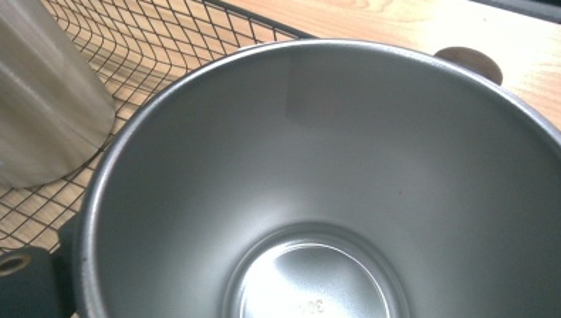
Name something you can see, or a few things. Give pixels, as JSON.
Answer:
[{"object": "cup", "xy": [327, 199]}]

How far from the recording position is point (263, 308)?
0.114 meters

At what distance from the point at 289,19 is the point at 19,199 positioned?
22.3 centimetres

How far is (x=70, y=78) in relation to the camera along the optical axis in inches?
6.50

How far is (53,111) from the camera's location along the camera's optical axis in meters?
0.159

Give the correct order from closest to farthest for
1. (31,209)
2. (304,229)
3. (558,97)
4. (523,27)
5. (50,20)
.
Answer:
1. (304,229)
2. (50,20)
3. (31,209)
4. (558,97)
5. (523,27)

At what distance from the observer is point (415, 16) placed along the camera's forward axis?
24.9 centimetres

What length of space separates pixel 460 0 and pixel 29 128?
0.319 meters

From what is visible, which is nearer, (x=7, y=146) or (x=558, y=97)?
(x=7, y=146)

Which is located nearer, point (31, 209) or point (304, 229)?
point (304, 229)

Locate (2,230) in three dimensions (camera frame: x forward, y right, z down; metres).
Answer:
(0.174, -0.154, 0.040)

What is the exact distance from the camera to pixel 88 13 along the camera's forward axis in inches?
10.33

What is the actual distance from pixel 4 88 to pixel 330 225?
0.508ft

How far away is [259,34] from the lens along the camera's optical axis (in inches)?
9.54

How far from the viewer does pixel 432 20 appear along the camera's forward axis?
246 millimetres

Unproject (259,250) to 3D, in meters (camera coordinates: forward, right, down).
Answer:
(0.127, -0.009, 0.037)

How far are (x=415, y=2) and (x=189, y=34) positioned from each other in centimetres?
19.1

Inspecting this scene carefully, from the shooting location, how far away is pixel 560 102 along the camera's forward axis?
20.4 centimetres
